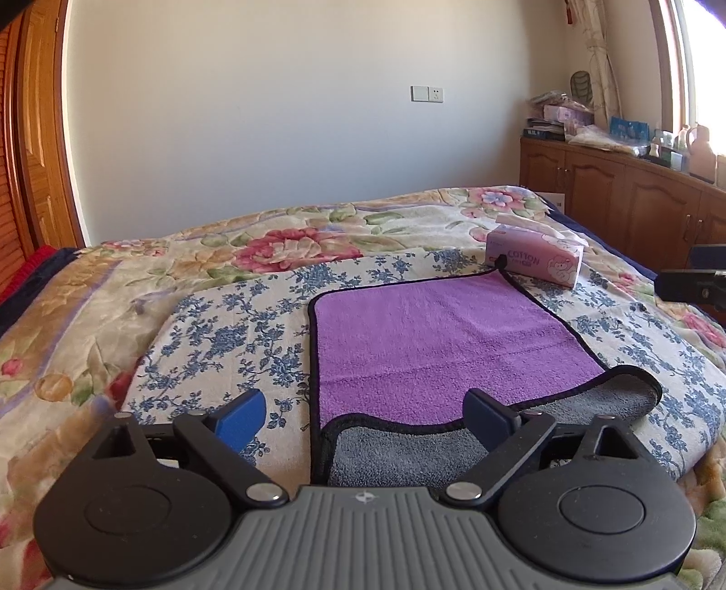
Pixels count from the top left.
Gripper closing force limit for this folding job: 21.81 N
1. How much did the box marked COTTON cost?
I can't tell its price from the photo.
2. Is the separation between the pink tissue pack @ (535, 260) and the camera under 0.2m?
no
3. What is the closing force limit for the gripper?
21.81 N
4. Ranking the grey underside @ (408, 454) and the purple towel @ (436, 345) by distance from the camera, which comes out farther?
the purple towel
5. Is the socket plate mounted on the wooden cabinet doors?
No, it's on the wall.
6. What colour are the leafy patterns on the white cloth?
Blue
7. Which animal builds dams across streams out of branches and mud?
The beaver
